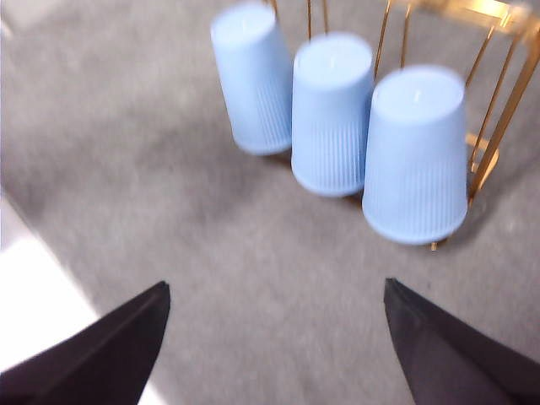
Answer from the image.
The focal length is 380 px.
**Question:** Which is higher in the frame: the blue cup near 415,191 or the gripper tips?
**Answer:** the blue cup near 415,191

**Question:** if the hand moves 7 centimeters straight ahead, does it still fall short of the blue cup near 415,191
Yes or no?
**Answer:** yes

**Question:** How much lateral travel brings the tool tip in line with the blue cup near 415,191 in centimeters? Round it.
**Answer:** right 10 centimeters

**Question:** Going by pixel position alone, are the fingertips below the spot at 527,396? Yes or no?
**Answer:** no

